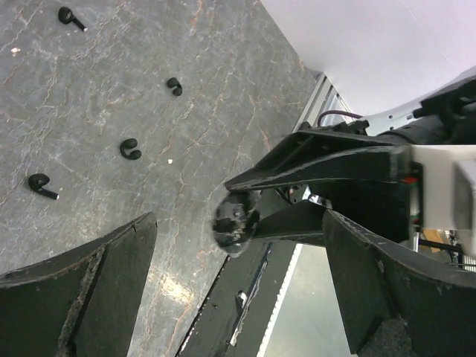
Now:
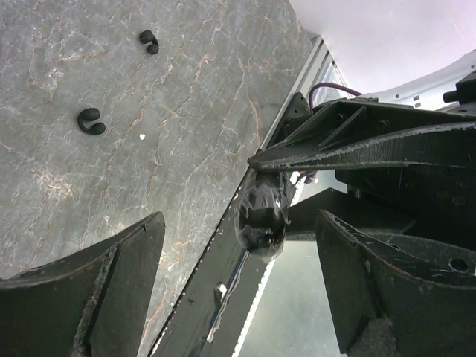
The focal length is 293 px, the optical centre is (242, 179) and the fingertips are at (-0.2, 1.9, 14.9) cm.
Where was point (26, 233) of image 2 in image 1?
[81, 237]
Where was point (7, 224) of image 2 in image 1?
[68, 228]
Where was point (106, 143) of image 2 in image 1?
[142, 167]
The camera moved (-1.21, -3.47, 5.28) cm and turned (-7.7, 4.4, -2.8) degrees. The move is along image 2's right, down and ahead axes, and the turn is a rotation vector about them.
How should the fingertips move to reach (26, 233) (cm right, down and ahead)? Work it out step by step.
Same point in image 1: (81, 237)
Lens distortion: small
Without the rotation = (81, 237) rotated by (7.7, -4.4, 2.8) degrees = (51, 190)
Shift in y = 190 - 233 = -43 px
Pixels from centre = 190 - 179 = 11 px
Depth = (focal length × move down - pixels from centre × move ahead) / shift = (293 × (-3.47) - 11 × 5.28) / (-43) = (-1016.71 - 58.08) / (-43) = -1074.79 / (-43) = 25.0 cm
Right of the camera ≈ -18.7 cm
Down from the camera ≈ 4.7 cm
From the fingertips = (right, down, depth) - fingertips = (-18.7, 4.7, 25.0) - (-0.2, 1.9, 14.9) = (-18.5, 2.8, 10.1) cm
Between the fingers? no
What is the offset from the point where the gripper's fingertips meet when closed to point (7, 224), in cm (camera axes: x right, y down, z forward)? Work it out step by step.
Same point in image 1: (68, 228)
Lens distortion: small
Without the rotation = (68, 228) rotated by (7.7, -4.4, 2.8) degrees = (37, 180)
Shift in y = 180 - 224 = -44 px
Pixels from centre = 180 - 179 = 1 px
Depth = (focal length × move down - pixels from centre × move ahead) / shift = (293 × (-3.47) - 1 × 5.28) / (-44) = (-1016.71 - 5.28) / (-44) = -1021.99 / (-44) = 23.2 cm
Right of the camera ≈ -18.8 cm
Down from the camera ≈ 3.6 cm
From the fingertips = (right, down, depth) - fingertips = (-18.8, 3.6, 23.2) - (-0.2, 1.9, 14.9) = (-18.6, 1.7, 8.3) cm
Between the fingers? no
